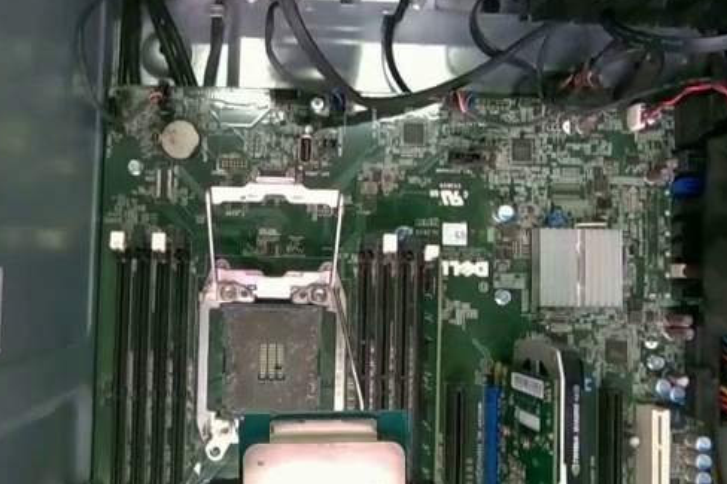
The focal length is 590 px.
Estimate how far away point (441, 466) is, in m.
0.304
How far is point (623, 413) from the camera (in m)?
0.301
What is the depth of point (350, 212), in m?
0.312
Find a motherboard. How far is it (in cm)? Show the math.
Position in the image: (461, 267)
Opposite edges: (98, 305), (683, 345)
Span in pixels = sqrt((683 - 98)**2 + (345 - 305)**2) = 586 px
Actual span ~ 30.9 cm
Distance from the camera = focal length * actual span / span in pixels = 590 * 30.9 / 586 = 31.1 cm
